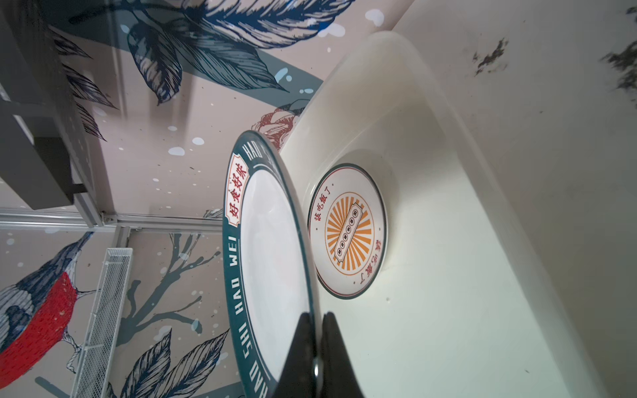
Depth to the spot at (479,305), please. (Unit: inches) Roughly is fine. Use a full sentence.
From the lens, the spot at (479,305) is about 7 in away.

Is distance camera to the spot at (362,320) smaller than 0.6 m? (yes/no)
Yes.

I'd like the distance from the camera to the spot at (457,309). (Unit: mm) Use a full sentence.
The distance from the camera to the spot at (457,309) is 200 mm.

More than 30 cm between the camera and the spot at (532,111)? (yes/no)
No.

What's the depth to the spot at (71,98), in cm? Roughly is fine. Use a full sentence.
From the lens, the spot at (71,98) is about 29 cm away.

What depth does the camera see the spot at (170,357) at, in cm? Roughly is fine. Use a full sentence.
Looking through the camera, the spot at (170,357) is about 63 cm away.

